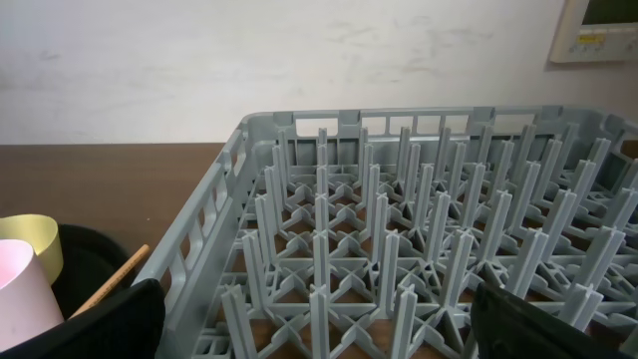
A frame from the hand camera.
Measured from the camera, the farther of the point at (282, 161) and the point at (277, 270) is the point at (282, 161).
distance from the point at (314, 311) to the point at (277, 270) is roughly 120mm
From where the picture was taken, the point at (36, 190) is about 504mm away.
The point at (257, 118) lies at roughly 466mm from the camera.
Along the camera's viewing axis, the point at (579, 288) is 182mm out.
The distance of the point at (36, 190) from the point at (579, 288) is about 674mm.
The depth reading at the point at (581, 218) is 372mm.
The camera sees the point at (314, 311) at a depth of 197mm.
